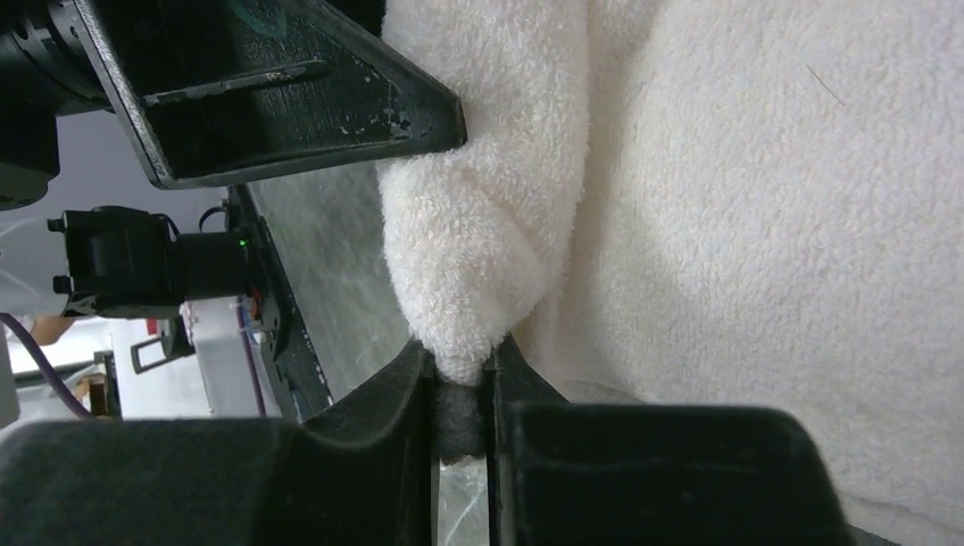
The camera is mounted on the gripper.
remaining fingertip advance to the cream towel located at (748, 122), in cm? 2.1 cm
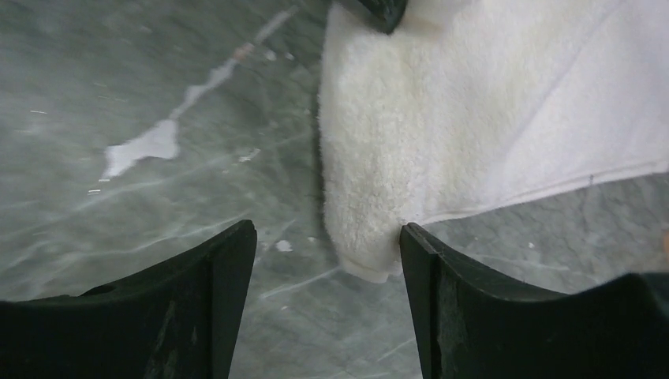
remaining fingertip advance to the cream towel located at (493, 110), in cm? 6.6 cm
